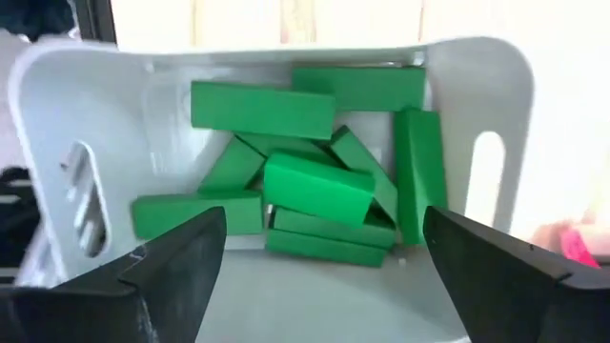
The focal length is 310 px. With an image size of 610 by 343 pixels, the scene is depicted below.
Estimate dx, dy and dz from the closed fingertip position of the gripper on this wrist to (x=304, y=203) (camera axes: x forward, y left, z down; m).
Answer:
(0.072, 0.010, 0.001)

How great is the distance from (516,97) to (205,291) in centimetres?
13.3

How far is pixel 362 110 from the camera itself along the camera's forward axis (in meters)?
0.187

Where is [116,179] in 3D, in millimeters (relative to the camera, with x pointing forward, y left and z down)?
(168, 102, 6)

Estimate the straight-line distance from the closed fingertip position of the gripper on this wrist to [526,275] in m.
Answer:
0.057

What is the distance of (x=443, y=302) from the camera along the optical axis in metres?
0.163

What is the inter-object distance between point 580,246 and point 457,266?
19.5 cm

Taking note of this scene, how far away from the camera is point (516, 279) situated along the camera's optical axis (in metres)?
0.068

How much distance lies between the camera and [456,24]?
0.583ft

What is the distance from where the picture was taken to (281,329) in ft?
0.485

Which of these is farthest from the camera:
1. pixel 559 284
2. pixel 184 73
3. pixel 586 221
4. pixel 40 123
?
pixel 586 221

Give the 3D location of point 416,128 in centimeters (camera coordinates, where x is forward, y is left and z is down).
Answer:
(17.4, -6.3, -2.3)

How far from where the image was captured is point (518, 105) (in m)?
0.121

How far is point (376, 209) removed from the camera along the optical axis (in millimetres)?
195

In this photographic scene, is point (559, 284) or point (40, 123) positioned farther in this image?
point (40, 123)

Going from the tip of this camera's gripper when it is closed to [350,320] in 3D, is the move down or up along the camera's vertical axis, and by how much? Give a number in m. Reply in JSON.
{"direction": "down", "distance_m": 0.057}

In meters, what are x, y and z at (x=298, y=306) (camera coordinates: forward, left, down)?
(0.160, 0.002, 0.071)

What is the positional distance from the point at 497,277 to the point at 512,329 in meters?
0.011

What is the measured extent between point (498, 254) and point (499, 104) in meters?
0.085

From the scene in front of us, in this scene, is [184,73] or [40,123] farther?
[184,73]

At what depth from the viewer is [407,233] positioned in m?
0.183

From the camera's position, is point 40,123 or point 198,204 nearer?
point 40,123

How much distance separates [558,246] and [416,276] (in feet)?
0.393

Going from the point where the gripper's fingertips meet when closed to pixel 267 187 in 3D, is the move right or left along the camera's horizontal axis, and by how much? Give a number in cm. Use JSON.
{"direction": "left", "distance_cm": 3.1}

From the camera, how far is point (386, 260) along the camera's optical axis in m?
0.200

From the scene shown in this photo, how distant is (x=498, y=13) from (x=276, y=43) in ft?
0.421

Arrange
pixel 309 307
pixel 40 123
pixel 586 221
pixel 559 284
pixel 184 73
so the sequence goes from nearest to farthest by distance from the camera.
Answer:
pixel 559 284
pixel 40 123
pixel 309 307
pixel 184 73
pixel 586 221
